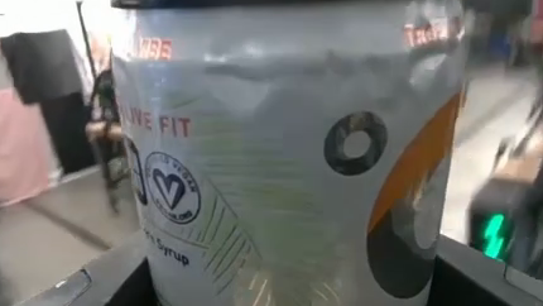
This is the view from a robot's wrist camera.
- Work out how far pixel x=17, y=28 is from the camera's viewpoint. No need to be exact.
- 4.0 m.
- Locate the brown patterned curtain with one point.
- Can't see any brown patterned curtain.
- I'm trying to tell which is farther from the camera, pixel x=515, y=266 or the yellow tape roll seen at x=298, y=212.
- No yellow tape roll in this image.
